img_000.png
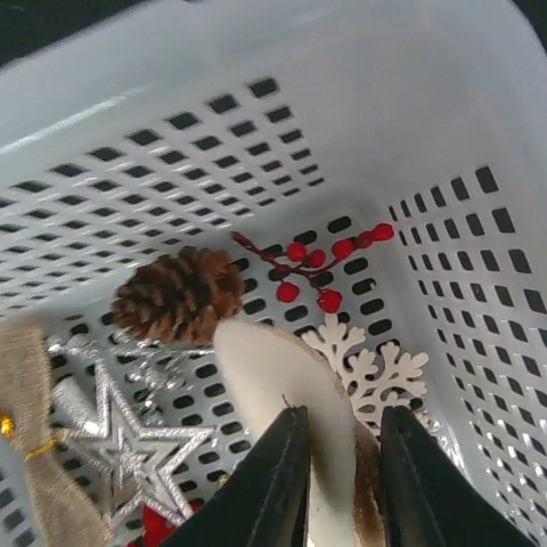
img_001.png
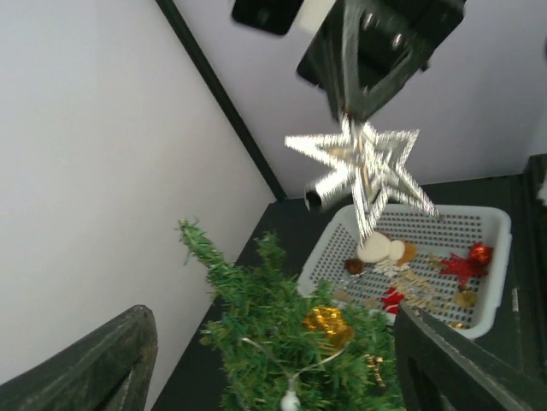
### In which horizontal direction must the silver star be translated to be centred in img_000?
right

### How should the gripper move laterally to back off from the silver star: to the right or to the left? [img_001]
left

